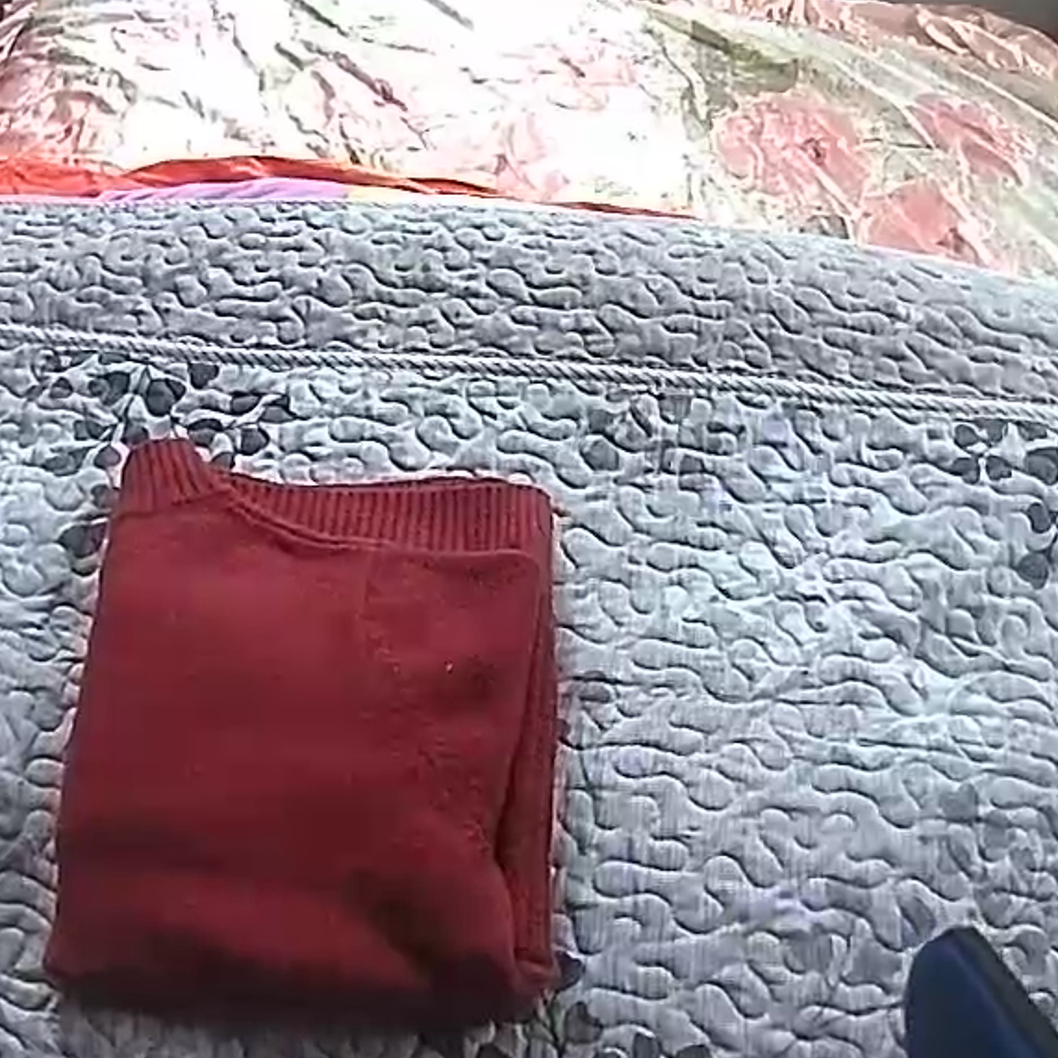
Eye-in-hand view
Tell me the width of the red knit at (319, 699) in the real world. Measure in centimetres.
23.7 cm

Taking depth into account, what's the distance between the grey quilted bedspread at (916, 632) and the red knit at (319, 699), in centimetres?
32.5 cm

